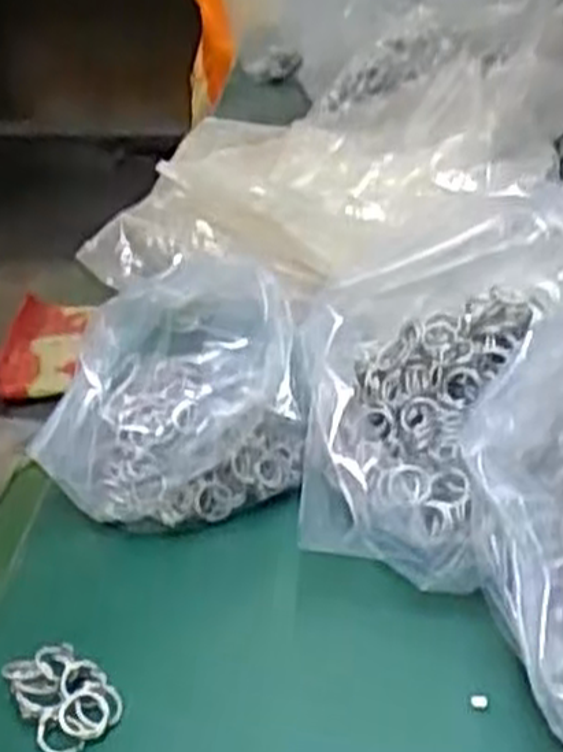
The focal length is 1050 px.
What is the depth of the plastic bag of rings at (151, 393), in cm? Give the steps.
Endpoints: (29, 445), (304, 445)
True size ≈ 15.4 cm
Apparent size = 304 − 29 = 275 px
Distance = focal length × true size / apparent size = 1050 × 15.4 / 275 = 58.8 cm
